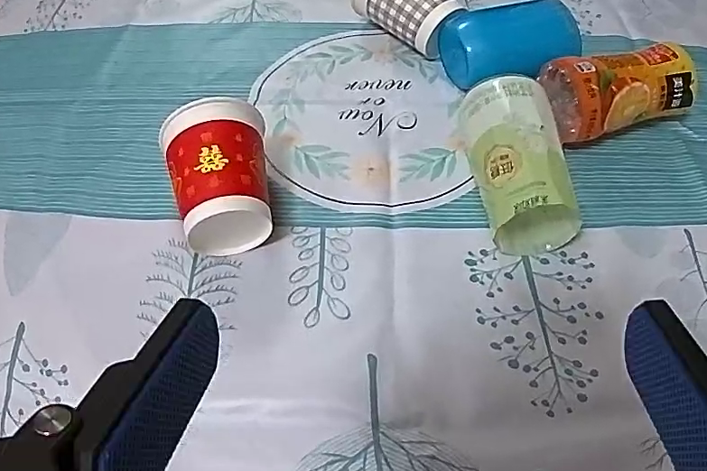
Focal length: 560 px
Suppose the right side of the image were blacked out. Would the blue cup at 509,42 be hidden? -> yes
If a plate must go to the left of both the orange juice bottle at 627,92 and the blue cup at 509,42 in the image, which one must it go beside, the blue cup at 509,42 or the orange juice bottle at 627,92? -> the blue cup
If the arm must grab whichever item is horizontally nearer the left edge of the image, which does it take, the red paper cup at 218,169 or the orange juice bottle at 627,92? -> the red paper cup
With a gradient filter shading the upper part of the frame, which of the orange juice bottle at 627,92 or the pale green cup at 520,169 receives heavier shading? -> the orange juice bottle
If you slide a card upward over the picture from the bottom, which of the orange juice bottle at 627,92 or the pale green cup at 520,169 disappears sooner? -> the pale green cup
